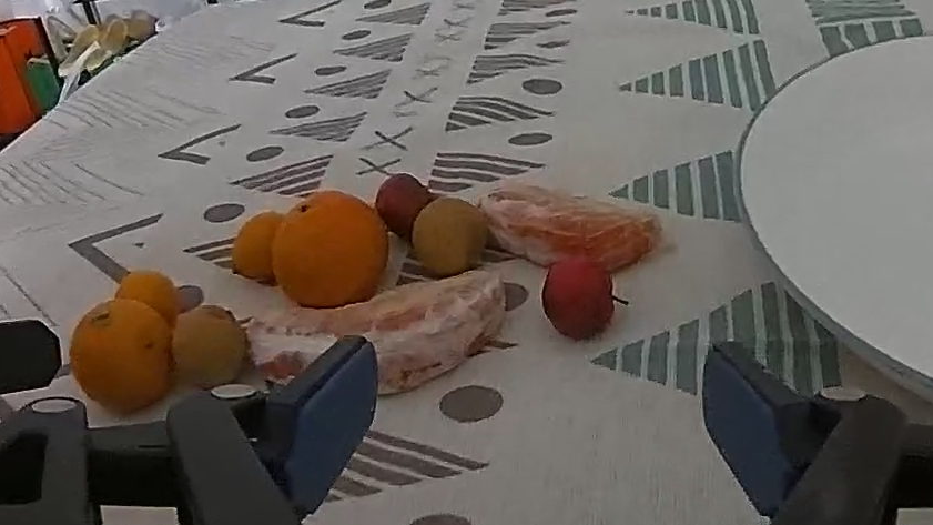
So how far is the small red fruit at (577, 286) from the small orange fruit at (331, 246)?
around 3.3 inches
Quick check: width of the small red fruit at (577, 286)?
around 0.9 inches
